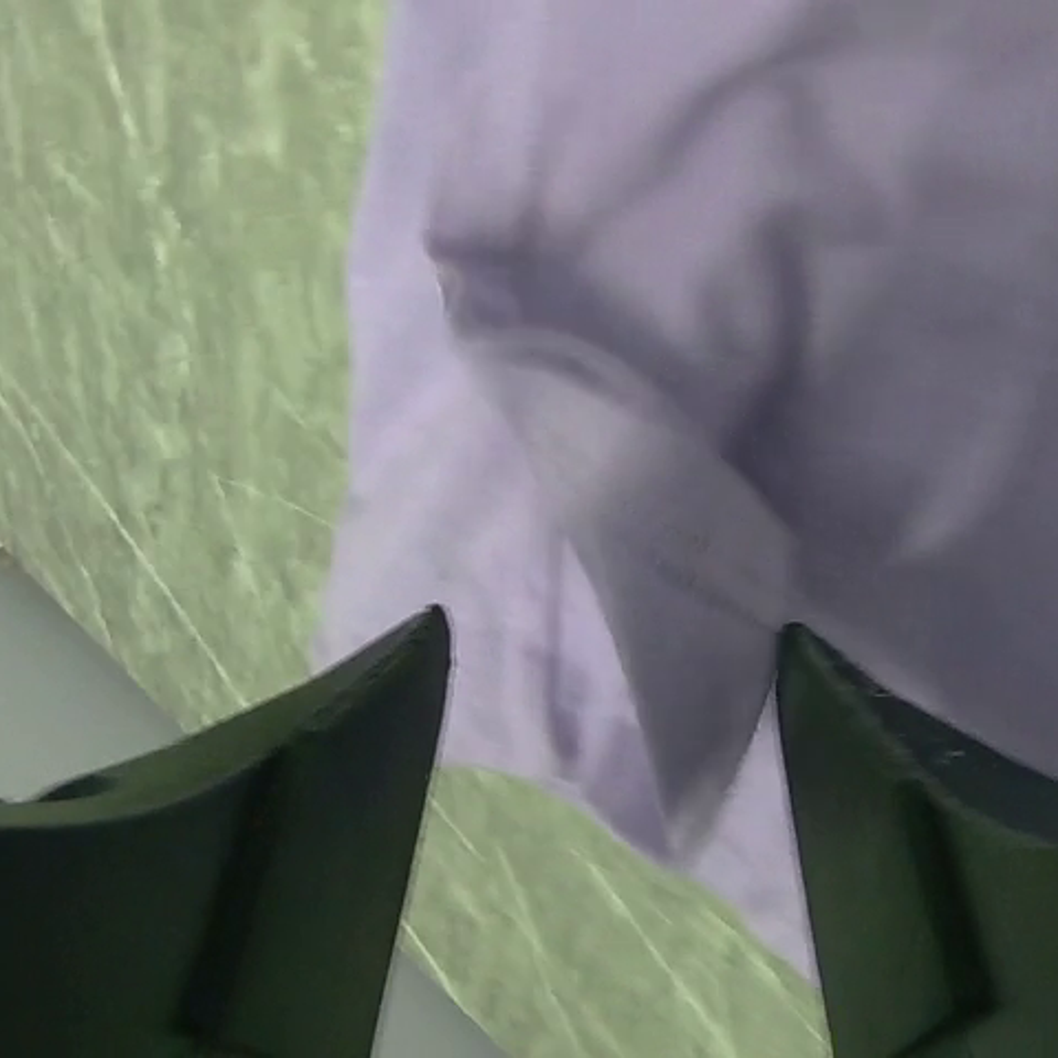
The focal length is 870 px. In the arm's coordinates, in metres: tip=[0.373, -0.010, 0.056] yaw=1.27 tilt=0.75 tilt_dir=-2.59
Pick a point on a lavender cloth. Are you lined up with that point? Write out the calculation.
Lavender cloth: at (915, 329)
Spot straight below the gripper: (674, 593)
Offset right in the picture ~ 0.031 m
Offset up in the picture ~ 0.051 m
Picture right, in the arm's axes = (cos(yaw), sin(yaw)) = (cos(1.27), sin(1.27)) = (0.296, 0.955)
Picture up, in the arm's axes = (-sin(yaw), cos(yaw)) = (-0.955, 0.296)
Move = offset right * picture right + offset up * picture up = 0.031 * (0.296, 0.955) + 0.051 * (-0.955, 0.296) = (-0.040, 0.045) m
Goal = tip + move = (0.373, -0.010) + (-0.040, 0.045) = (0.333, 0.035) m
Distance to move = sqrt((-0.040)**2 + 0.045**2) = 0.060 m
Lined up (within 0.02 m)? 0.060 >= 0.02, so no
